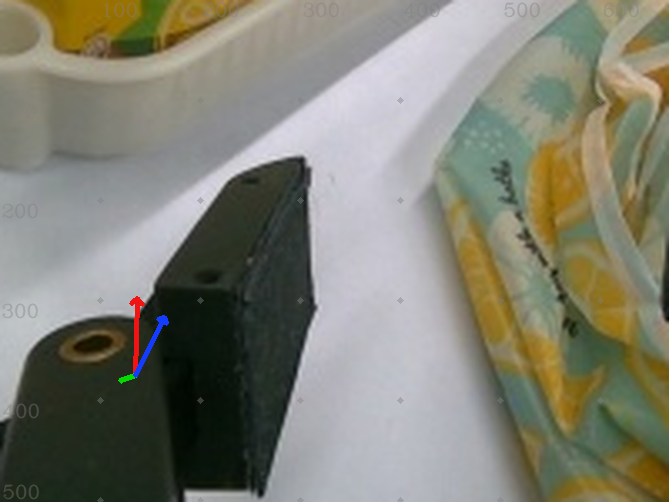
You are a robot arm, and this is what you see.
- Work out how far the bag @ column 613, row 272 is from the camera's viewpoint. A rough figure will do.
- 158 mm
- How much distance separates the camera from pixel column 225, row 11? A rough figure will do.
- 181 mm
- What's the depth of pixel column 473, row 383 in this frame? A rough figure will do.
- 176 mm
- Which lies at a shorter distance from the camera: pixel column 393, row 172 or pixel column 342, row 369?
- pixel column 342, row 369
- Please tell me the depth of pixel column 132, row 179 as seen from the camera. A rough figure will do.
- 176 mm
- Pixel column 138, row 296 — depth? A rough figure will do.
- 164 mm
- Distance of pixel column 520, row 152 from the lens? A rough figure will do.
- 185 mm
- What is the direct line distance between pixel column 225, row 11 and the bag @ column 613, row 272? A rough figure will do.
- 113 mm
